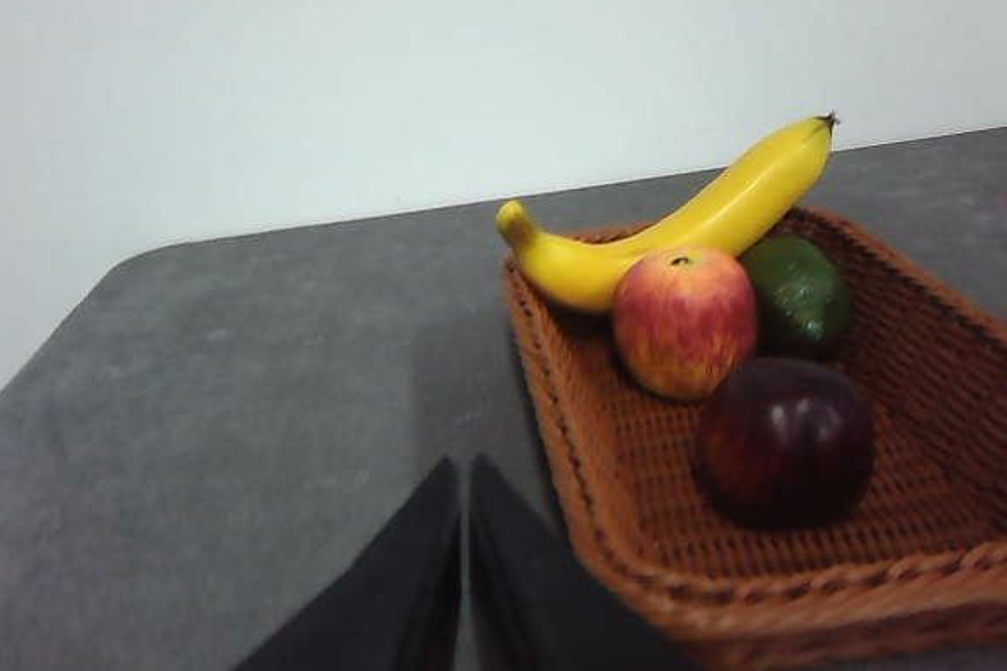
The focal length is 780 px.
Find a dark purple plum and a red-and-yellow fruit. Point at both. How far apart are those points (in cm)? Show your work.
Dark purple plum: at (782, 439), depth ≈ 28.5 cm
Red-and-yellow fruit: at (687, 321), depth ≈ 36.0 cm
Offset in the image plane ≈ 4.2 cm
Depth offset = 36.0 − 28.5 = 7.5 cm
Straight-line distance = √(offset in the image plane² + depth offset²) = √(4.2² + 7.5²) = 8.6 cm
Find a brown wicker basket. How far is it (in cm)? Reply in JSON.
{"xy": [938, 344], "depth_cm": 34.5}
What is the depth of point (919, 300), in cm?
36.2
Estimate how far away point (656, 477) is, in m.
0.344
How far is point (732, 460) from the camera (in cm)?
29.9
